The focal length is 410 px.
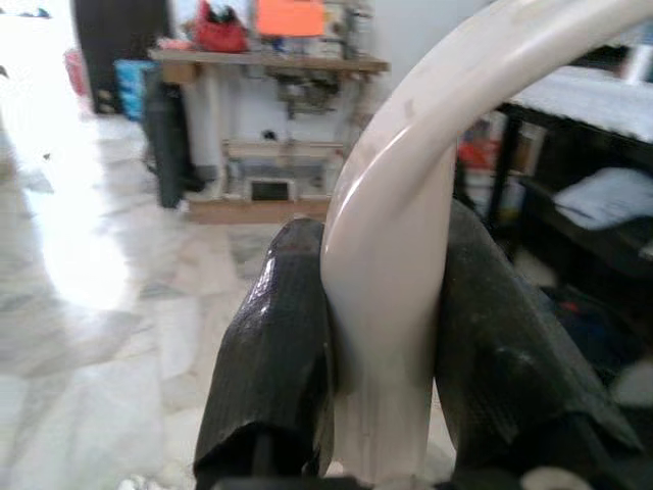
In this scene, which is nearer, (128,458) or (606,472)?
(606,472)

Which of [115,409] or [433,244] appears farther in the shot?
[115,409]

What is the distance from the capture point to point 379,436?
0.270 feet

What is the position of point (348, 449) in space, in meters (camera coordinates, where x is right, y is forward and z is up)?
(0.004, 0.085, -0.044)

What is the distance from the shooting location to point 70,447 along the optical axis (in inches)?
34.53

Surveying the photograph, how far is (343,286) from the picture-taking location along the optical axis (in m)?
0.064

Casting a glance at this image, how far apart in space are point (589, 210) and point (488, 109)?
110.5 centimetres

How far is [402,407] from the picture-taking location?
0.257 feet

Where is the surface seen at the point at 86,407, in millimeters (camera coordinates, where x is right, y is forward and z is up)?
(-561, 954, -394)

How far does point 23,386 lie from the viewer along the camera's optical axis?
0.995m

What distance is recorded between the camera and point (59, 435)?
0.898 m

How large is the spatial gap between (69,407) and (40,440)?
0.081 meters

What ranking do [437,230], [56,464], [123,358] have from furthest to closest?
[123,358] → [56,464] → [437,230]

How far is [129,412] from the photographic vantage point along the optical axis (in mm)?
951

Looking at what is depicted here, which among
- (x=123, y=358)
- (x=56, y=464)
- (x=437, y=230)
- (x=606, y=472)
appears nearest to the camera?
(x=437, y=230)

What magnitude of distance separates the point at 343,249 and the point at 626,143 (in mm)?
1222

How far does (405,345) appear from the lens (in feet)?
0.226

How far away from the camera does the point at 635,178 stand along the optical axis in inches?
39.65

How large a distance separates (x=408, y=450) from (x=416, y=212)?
0.057 meters

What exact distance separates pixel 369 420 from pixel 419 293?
3.1 centimetres

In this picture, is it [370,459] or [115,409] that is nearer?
[370,459]

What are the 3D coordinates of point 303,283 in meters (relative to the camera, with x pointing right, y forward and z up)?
(-0.004, 0.067, -0.007)

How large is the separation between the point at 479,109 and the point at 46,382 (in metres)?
1.244
